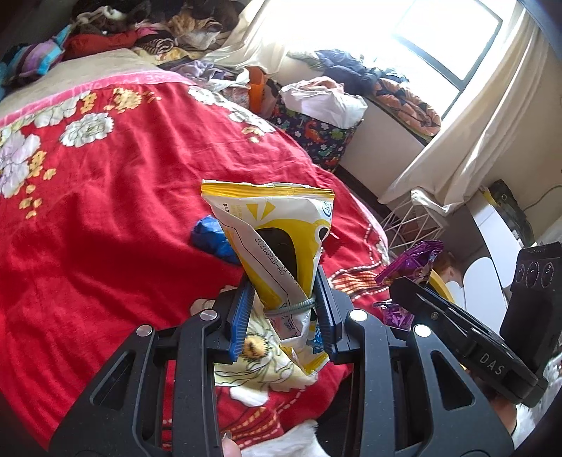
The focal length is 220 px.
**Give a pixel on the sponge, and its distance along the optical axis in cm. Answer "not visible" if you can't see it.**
not visible

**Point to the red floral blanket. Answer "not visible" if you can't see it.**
(105, 218)

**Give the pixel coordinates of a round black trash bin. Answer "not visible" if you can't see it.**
not visible

